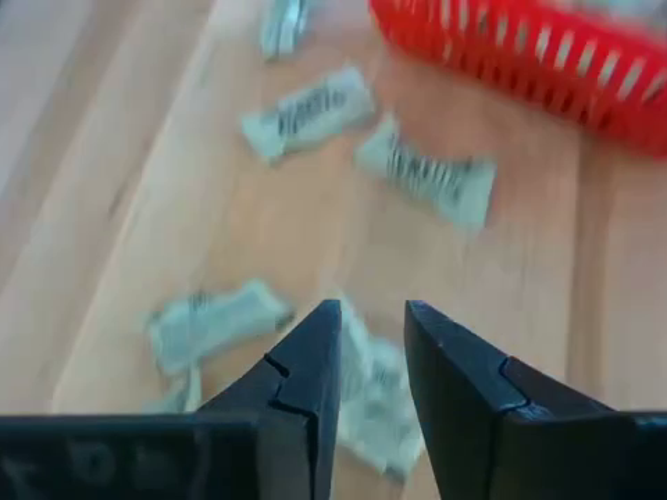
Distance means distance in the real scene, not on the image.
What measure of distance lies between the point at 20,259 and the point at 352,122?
0.510 ft

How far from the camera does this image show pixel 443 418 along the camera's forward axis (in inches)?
3.21

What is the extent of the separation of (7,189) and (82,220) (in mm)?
49

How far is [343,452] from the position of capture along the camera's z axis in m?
0.146

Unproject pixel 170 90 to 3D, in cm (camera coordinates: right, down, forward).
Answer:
(-7.8, -7.6, 21.7)

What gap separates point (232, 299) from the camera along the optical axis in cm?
16.2

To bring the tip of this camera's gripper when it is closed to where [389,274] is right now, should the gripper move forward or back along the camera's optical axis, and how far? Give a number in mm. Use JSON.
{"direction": "forward", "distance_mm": 56}

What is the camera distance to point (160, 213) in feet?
0.633

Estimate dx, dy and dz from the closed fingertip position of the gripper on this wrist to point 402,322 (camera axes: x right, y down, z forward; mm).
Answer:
(12, 7, 49)

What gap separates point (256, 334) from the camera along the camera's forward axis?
0.163 metres

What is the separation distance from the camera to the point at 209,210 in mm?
189

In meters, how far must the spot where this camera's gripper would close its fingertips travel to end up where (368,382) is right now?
0.044

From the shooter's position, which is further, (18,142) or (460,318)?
(18,142)

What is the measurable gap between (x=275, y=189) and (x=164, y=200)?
49 millimetres

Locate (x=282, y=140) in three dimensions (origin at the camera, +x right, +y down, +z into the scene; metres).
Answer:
(-0.021, -0.045, 0.186)

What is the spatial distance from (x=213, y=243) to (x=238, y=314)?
0.036 metres

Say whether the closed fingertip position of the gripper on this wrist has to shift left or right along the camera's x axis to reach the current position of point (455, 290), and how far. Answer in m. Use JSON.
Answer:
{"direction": "right", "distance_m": 0.030}

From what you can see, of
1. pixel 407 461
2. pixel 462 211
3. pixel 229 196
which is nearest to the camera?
pixel 407 461

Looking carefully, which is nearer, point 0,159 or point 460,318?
point 460,318

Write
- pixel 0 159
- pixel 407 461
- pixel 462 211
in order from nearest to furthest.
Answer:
1. pixel 407 461
2. pixel 462 211
3. pixel 0 159

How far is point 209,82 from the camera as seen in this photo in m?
0.215

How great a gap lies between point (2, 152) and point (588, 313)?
0.268 m

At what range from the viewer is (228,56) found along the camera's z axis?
0.717ft

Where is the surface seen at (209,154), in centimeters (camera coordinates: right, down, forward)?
(-5.4, -4.2, 19.9)

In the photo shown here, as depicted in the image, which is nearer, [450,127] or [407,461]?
[407,461]

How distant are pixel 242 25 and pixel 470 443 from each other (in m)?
0.219

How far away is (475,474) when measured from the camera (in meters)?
0.069
